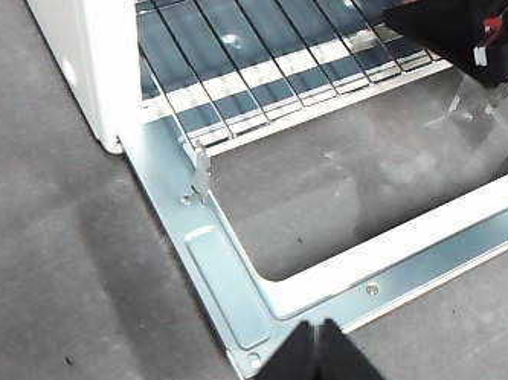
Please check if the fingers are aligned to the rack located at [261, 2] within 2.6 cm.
No.

